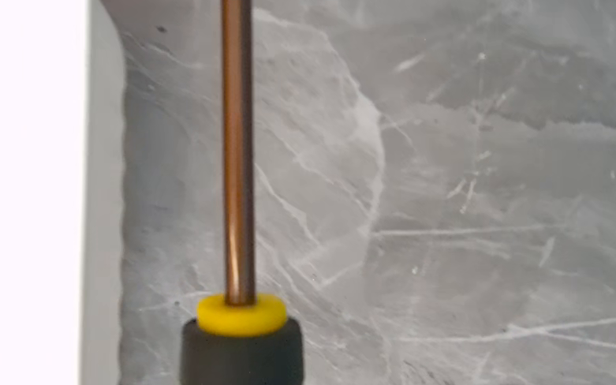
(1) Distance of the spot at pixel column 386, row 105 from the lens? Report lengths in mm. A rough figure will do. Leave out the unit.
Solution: 218
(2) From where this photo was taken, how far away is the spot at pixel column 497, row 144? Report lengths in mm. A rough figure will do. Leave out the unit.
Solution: 215
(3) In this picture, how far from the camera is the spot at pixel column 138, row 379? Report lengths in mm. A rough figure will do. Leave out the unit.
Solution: 206
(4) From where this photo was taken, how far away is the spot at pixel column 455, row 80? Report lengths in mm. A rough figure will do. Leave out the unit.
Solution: 218
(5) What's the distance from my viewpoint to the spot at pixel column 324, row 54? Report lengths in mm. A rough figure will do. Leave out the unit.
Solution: 221
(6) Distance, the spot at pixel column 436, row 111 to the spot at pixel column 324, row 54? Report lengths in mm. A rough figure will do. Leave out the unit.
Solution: 49
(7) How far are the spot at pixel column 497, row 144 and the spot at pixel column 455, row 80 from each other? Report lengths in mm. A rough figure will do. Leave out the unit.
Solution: 28
